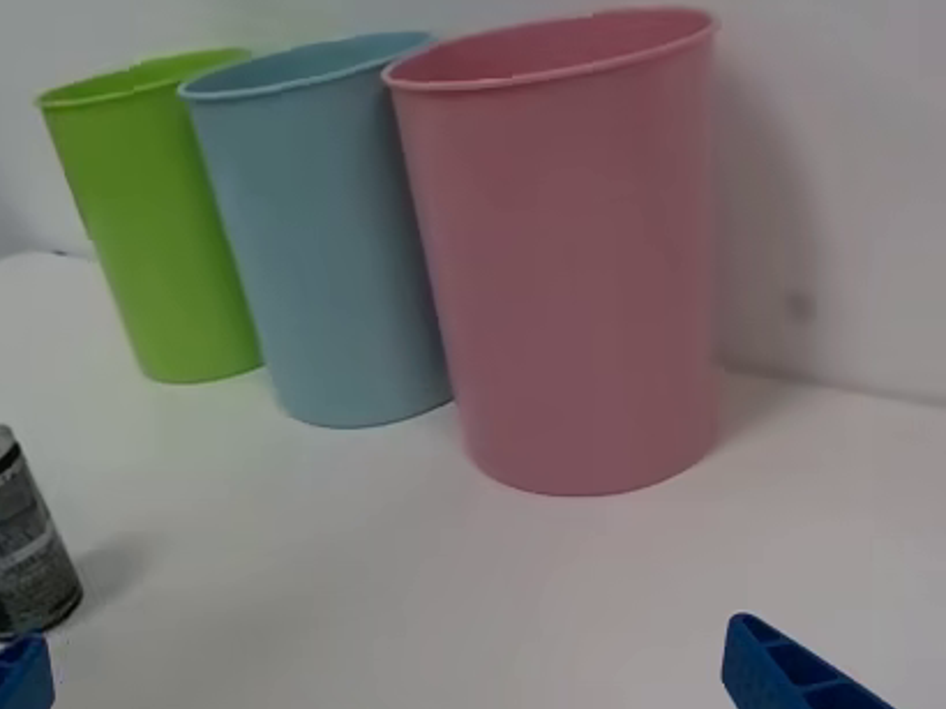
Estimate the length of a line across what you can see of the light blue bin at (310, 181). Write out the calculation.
Physical size ≈ 26.3 cm
Edges: (303, 47), (325, 423)
Apparent size = √((325 − 303)² + (423 − 47)²) = 377 px
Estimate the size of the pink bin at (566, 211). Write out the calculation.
Physical size ≈ 26.5 cm
Edges: (550, 21), (550, 493)
Apparent size = 493 − 21 = 472 px
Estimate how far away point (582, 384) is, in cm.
46.0
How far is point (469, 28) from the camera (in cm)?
58.6
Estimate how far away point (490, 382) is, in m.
0.49
